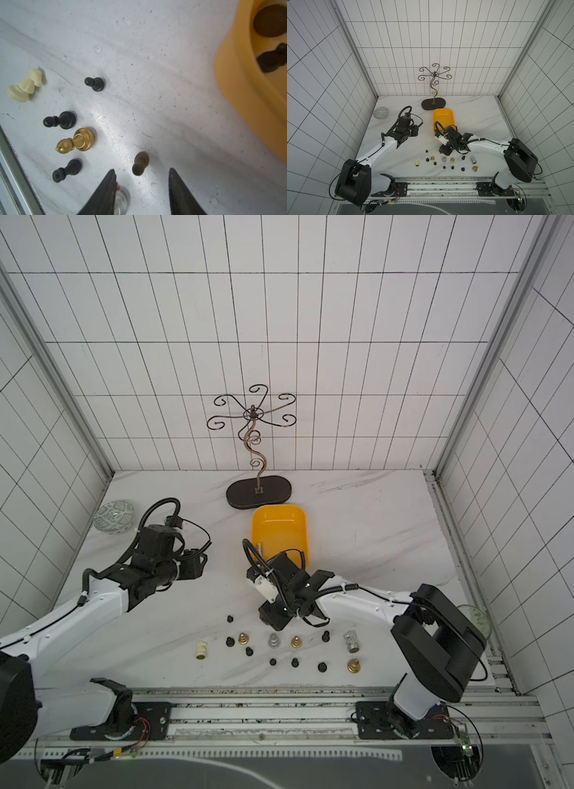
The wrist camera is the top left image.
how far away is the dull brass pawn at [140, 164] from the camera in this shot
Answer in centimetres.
approx. 11.3 cm

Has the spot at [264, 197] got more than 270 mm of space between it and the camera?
no

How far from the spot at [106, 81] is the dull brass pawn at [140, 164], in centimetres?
approx. 9.4 cm

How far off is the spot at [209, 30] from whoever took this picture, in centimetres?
approx. 12.6 cm

